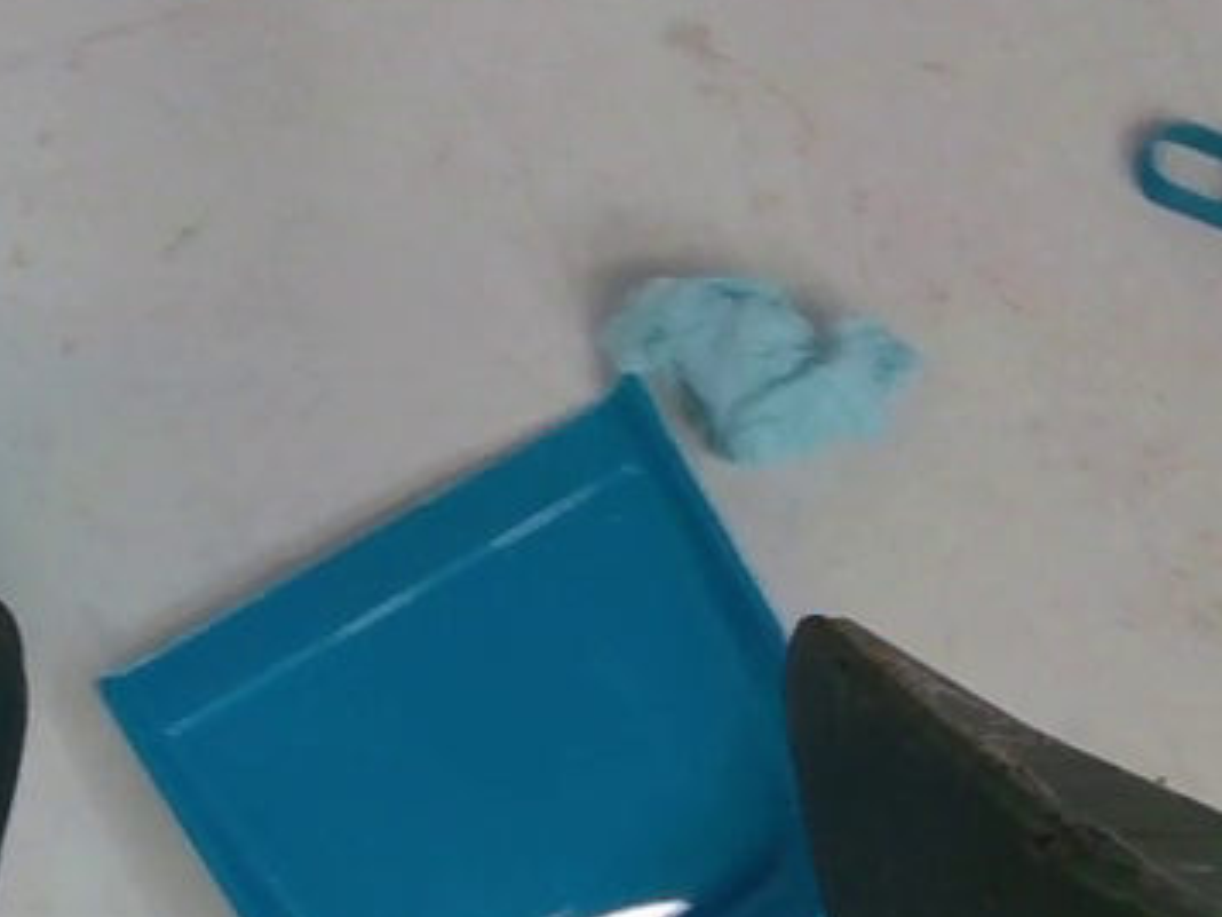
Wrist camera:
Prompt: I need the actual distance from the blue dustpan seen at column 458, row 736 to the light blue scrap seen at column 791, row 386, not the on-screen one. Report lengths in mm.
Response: 97

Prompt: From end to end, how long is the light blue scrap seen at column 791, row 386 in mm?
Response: 59

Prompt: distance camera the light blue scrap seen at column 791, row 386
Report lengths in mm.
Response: 293

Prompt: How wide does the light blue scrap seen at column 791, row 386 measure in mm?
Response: 35

